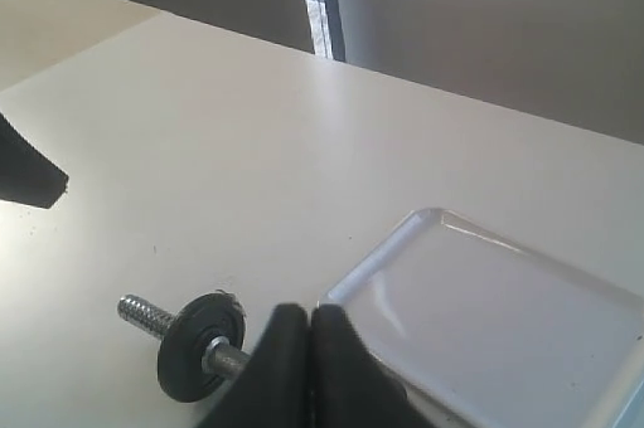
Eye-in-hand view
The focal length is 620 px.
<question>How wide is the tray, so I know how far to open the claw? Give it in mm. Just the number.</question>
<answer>259</answer>
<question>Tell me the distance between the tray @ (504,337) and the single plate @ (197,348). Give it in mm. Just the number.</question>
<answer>263</answer>
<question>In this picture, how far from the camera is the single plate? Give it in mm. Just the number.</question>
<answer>511</answer>
